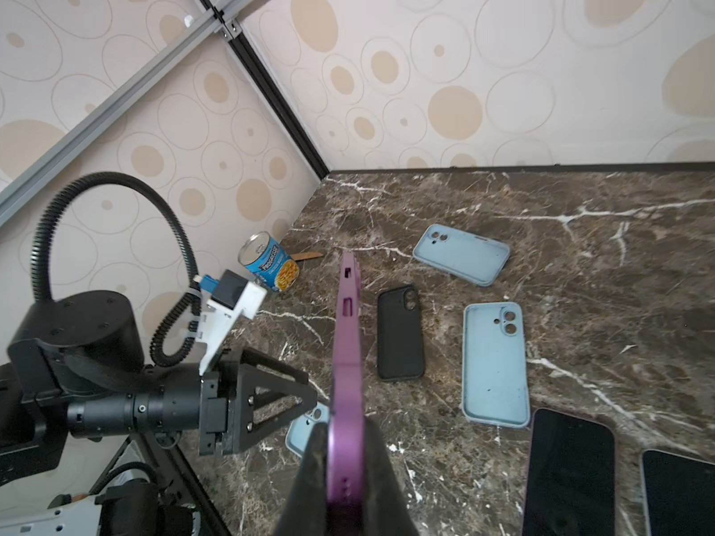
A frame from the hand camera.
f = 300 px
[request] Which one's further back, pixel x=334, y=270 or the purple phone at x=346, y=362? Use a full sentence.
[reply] From the camera's viewpoint, the farther of pixel x=334, y=270 and the purple phone at x=346, y=362 is pixel x=334, y=270.
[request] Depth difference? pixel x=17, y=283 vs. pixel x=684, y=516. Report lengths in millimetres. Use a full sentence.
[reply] The difference in camera distance, pixel x=17, y=283 minus pixel x=684, y=516, is 223 millimetres.
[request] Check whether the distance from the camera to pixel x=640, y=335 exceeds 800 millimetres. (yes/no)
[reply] no
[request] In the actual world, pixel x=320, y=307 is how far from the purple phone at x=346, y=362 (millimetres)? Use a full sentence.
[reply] The purple phone at x=346, y=362 lies at a distance from pixel x=320, y=307 of about 520 millimetres.
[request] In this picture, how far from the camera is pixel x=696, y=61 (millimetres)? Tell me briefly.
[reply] Pixel x=696, y=61 appears at a camera distance of 374 millimetres.
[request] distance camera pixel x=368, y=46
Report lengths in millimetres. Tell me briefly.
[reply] Measured from the camera, pixel x=368, y=46 is 554 millimetres away.
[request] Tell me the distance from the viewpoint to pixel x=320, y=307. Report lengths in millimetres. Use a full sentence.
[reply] From the viewpoint of this photo, pixel x=320, y=307 is 599 millimetres away.
